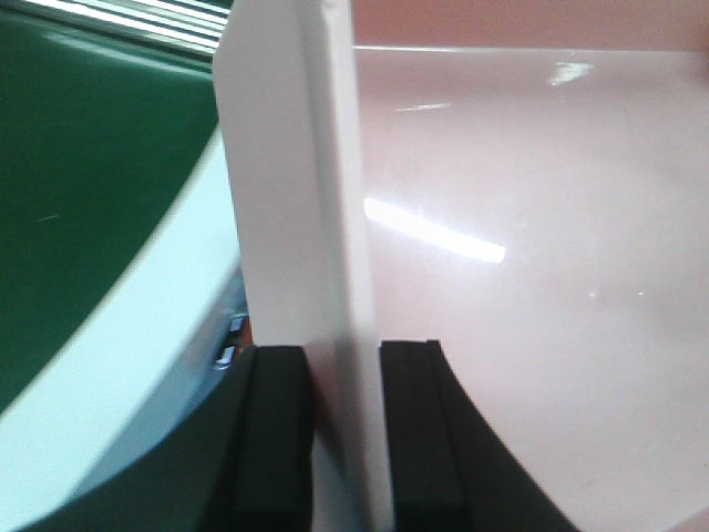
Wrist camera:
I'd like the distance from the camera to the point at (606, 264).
24.0 centimetres
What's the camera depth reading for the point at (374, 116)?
21.5 centimetres
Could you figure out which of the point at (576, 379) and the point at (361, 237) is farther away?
The point at (576, 379)
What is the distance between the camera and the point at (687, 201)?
25.4 centimetres
